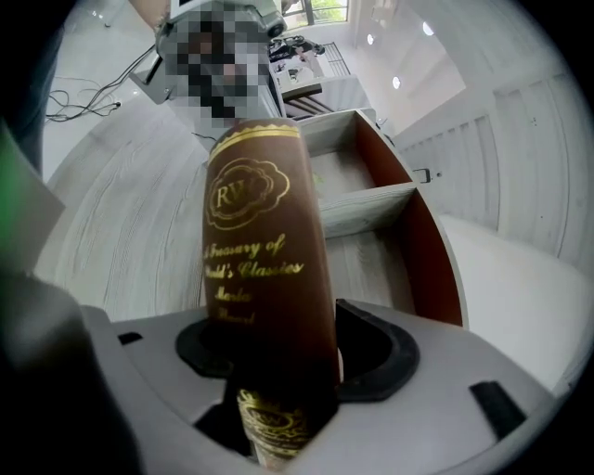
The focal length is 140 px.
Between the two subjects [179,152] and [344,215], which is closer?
[344,215]

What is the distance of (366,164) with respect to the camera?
1.196ft

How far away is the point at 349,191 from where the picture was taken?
0.354 metres

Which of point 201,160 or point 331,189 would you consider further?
point 201,160

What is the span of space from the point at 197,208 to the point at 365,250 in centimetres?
50.6

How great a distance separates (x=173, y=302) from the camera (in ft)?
0.917

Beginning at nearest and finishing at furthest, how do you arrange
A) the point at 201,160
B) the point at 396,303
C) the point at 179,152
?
the point at 396,303 → the point at 179,152 → the point at 201,160

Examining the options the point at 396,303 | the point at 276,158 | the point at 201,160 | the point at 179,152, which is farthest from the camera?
the point at 201,160

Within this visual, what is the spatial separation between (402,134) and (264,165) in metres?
2.823

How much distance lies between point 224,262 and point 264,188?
0.050m

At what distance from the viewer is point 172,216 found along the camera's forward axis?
0.319 m

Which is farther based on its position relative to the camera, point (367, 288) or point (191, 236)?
point (191, 236)

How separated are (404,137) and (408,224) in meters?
2.644

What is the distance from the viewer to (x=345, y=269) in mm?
282

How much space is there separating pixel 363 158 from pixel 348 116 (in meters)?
0.131

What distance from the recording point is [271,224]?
7.8 centimetres

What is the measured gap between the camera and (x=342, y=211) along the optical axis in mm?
222

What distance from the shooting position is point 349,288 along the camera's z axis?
10.41 inches

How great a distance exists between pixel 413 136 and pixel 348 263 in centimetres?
254.0

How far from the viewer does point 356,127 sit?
34.2cm

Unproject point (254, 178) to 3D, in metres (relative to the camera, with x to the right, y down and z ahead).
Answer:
(-0.026, -0.034, 0.082)

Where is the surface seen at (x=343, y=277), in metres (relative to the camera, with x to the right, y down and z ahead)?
(0.099, 0.094, 0.276)

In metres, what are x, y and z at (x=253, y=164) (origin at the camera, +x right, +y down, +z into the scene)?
(-0.027, -0.044, 0.082)
